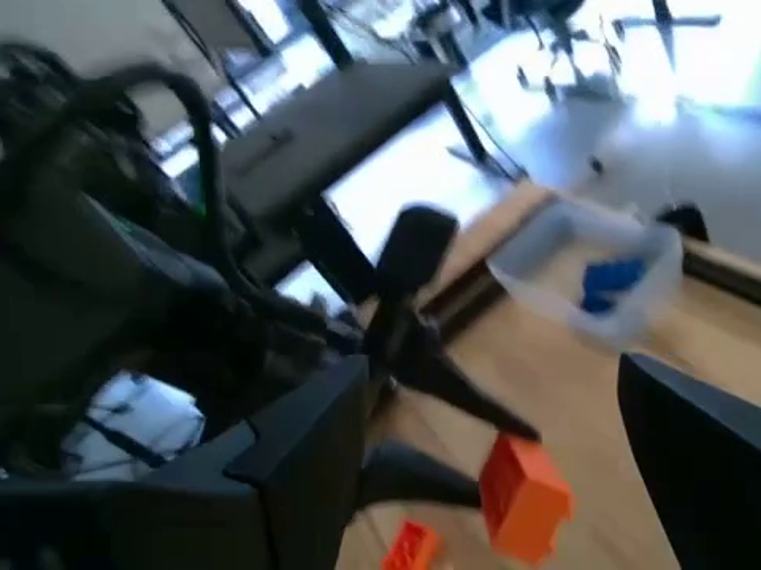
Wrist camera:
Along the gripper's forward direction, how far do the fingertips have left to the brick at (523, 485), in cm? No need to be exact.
7 centimeters
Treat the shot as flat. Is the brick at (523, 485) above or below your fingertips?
Below
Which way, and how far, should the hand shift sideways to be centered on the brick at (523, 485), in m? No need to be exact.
Right by 0.02 meters
